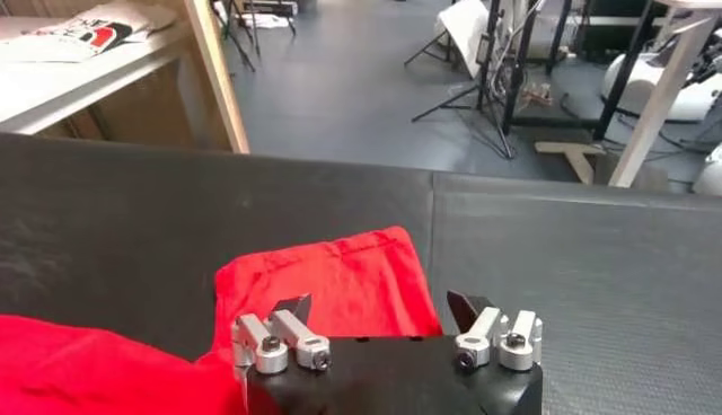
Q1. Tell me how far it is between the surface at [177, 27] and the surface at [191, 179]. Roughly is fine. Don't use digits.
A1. Seventy-two centimetres

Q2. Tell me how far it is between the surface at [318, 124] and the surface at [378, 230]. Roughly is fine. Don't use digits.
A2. Two hundred seven centimetres

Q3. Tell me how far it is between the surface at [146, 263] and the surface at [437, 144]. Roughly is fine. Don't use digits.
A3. One hundred eighty-four centimetres

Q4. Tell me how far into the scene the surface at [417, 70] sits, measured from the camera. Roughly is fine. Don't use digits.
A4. Two hundred ninety centimetres

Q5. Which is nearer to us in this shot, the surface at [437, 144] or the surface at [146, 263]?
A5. The surface at [146, 263]

